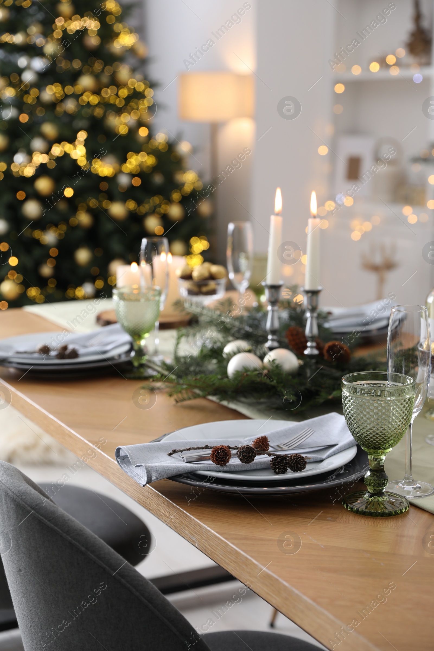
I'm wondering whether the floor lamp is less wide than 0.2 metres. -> no
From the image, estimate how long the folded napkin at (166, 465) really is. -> about 0.30 metres
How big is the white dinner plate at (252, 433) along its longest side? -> about 0.26 metres
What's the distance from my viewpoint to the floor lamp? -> about 4.43 metres
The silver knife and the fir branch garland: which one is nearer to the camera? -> the silver knife
